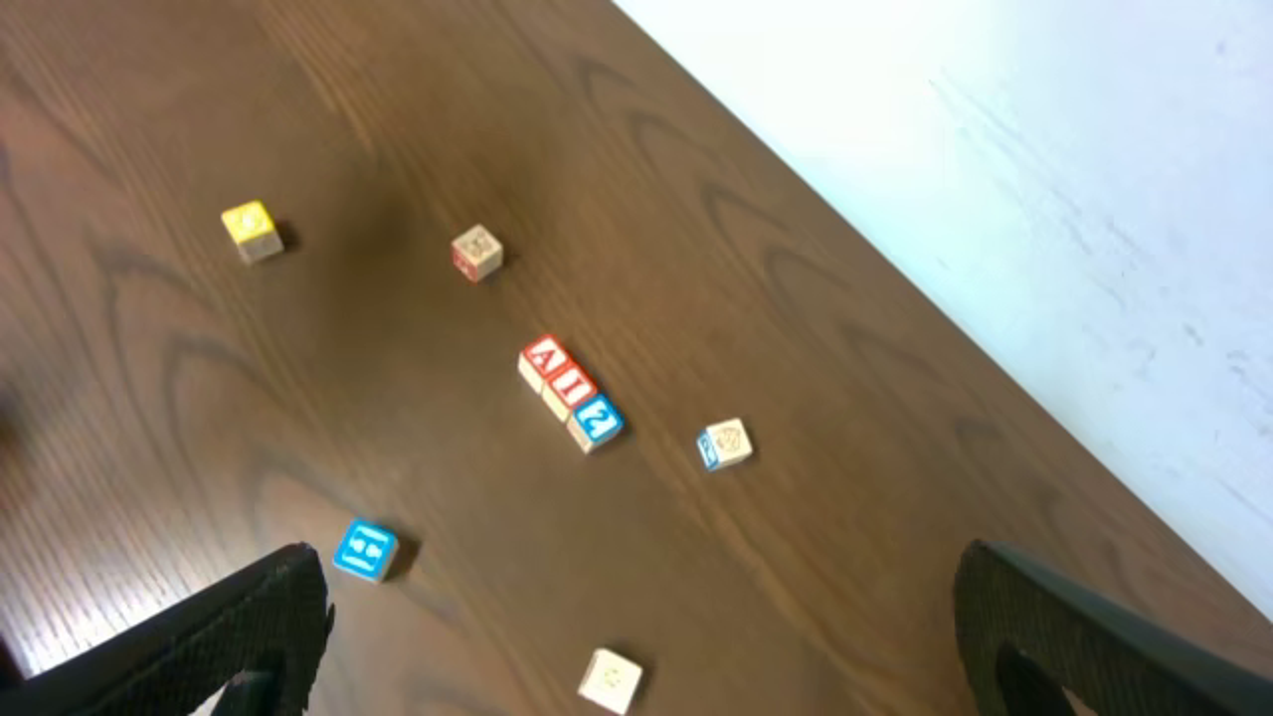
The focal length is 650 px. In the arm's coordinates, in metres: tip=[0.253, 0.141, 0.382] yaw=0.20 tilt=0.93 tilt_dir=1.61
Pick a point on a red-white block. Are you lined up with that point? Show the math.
Red-white block: at (545, 357)
Where the gripper would land if it went straight down: (511, 672)
Gap right in the image ~ 0.005 m
Gap up in the image ~ 0.221 m
Image right, in the arm's axes = (cos(yaw), sin(yaw)) = (cos(0.20), sin(0.20)) = (0.980, 0.199)
Image up, in the arm's axes = (-sin(yaw), cos(yaw)) = (-0.199, 0.980)
Move = gap right * image right + gap up * image up = 0.005 * (0.980, 0.199) + 0.221 * (-0.199, 0.980) = (-0.039, 0.218) m
Goal = tip + move = (0.253, 0.141) + (-0.039, 0.218) = (0.214, 0.359) m
Length of the move = sqrt((-0.039)**2 + 0.218**2) = 0.221 m
Lined up (within 0.02 m)? 0.221 >= 0.02, so no
